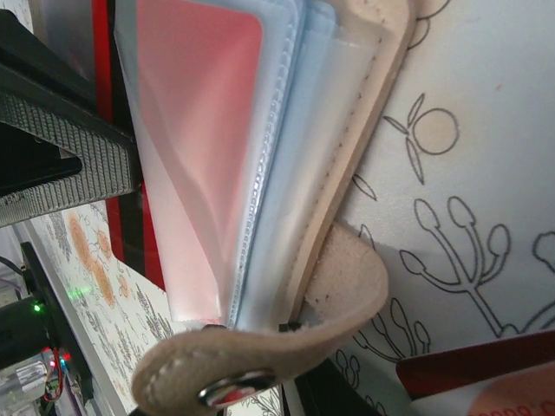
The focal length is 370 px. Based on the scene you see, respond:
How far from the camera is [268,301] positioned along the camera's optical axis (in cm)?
8.8

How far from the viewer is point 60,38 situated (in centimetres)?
15.4

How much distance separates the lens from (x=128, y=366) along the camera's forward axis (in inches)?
9.31

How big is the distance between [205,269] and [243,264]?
0.016m

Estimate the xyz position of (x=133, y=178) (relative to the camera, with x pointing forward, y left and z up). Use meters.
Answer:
(0.102, 0.041, 0.008)

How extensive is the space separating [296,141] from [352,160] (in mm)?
11

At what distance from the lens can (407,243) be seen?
0.214 feet

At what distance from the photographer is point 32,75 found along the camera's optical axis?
104mm

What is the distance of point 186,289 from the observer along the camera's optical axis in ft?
0.353

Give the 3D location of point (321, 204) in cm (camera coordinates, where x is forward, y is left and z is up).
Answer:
(7.3, -0.8, 0.1)

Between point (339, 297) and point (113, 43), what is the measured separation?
0.288 feet

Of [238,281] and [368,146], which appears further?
[238,281]

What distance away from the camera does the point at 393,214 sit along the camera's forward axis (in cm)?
6.6

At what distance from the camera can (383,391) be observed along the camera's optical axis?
7.8 centimetres

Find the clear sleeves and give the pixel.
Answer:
(290, 156)

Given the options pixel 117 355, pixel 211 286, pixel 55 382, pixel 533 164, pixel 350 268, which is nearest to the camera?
pixel 533 164

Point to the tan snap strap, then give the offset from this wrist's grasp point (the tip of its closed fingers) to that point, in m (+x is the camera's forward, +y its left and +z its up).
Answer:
(331,287), offset (-0.016, -0.016, 0.018)

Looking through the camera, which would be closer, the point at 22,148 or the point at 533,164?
the point at 533,164
